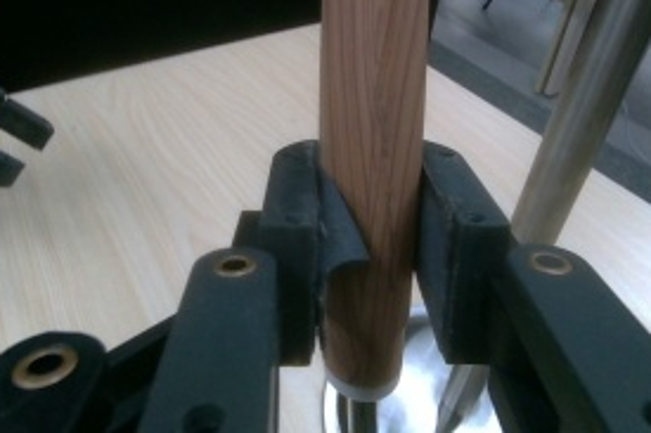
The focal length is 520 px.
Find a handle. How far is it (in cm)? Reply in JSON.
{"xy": [375, 79], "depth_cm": 8.5}
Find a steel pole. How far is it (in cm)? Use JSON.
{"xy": [621, 43], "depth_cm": 14.7}
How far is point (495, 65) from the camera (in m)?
2.23
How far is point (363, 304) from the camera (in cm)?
9.4
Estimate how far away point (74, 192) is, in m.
0.42
